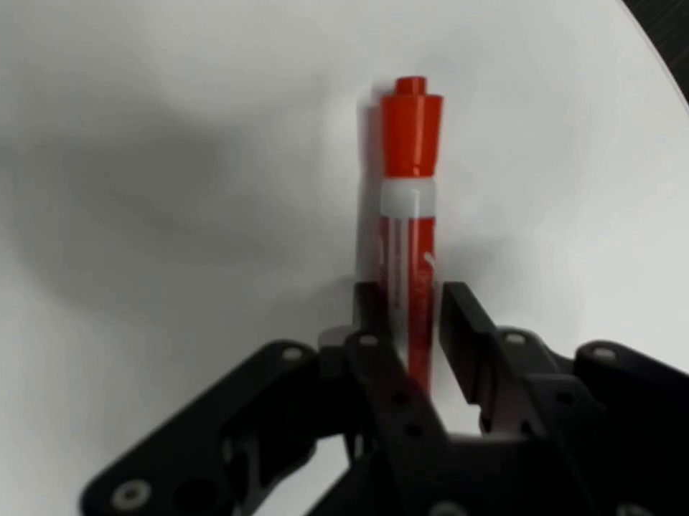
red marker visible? Yes.
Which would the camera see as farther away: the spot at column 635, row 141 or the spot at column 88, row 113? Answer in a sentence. I think the spot at column 635, row 141.
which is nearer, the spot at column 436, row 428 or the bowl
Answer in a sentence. The camera can't see the bowl from here.
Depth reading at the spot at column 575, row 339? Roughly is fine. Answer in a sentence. The depth is 20 cm.
